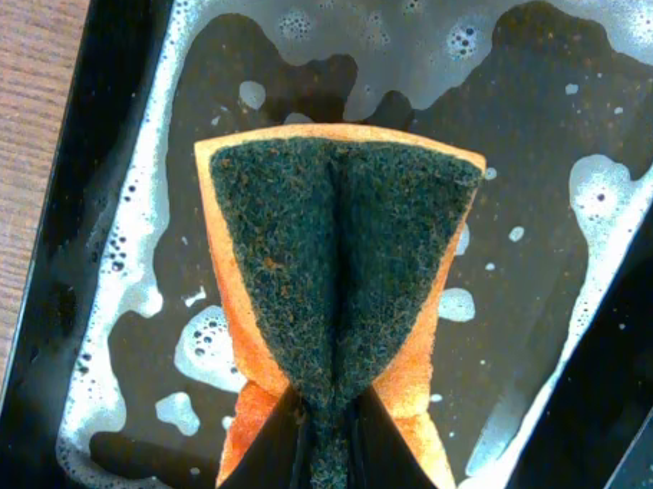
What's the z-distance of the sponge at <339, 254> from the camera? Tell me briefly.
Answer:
Looks like 89 millimetres.
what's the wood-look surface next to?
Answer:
a black tray
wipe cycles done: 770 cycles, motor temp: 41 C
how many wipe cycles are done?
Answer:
770 cycles
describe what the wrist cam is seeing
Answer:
A gripper pinches an orange sponge with a dark green scrubbing side over a dark tray with soapy suds, with a brown wood-grain surface at the left.
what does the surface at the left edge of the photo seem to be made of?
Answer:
wood or wood-look laminate
